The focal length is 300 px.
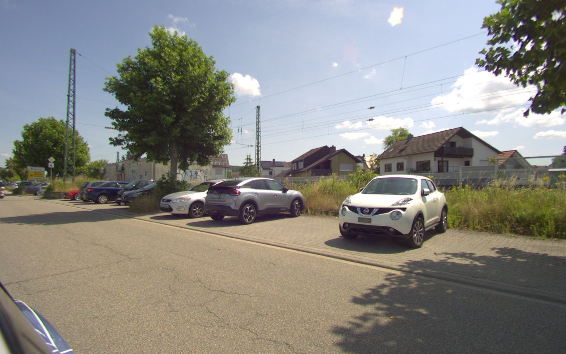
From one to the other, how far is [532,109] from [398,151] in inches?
1821

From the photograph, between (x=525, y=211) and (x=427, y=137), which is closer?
(x=525, y=211)

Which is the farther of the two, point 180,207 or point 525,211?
point 180,207

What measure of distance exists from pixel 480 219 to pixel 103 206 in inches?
758

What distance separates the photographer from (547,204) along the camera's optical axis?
8346 millimetres

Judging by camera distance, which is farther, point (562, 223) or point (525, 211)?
point (525, 211)

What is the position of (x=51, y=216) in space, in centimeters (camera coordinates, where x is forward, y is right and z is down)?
(1331, -1031, 172)

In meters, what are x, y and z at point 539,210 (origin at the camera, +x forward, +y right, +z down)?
(8.23, 6.95, 0.87)

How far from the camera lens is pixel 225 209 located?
9455 mm

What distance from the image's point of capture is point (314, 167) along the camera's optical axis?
47515 mm

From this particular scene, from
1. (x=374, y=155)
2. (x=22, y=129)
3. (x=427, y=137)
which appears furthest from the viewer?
(x=374, y=155)

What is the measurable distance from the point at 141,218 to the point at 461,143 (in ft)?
150

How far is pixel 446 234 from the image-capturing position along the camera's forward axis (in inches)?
323

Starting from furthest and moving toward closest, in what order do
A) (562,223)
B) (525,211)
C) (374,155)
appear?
1. (374,155)
2. (525,211)
3. (562,223)

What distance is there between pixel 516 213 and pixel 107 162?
151 feet

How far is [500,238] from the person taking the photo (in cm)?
757

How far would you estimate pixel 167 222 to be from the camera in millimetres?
10804

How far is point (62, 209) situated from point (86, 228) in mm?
9687

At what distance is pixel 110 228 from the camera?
380 inches

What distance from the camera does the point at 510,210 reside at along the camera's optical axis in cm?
864

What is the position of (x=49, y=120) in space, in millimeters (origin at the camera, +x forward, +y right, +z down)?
(36800, -28885, -6757)

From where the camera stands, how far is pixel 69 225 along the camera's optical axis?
10300 mm

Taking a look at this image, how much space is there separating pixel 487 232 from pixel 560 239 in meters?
1.45
